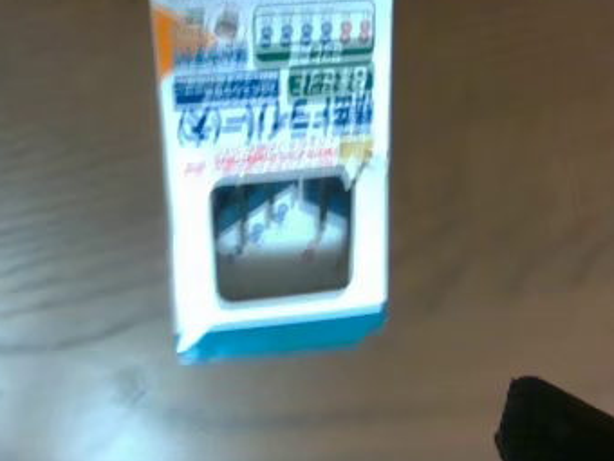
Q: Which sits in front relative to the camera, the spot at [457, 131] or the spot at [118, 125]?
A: The spot at [118, 125].
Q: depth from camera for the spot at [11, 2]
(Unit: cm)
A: Around 17.6 centimeters.
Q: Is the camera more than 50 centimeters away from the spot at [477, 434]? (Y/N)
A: N.
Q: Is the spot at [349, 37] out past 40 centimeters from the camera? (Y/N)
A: N.
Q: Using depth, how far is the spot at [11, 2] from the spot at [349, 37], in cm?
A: Around 11.0 centimeters.
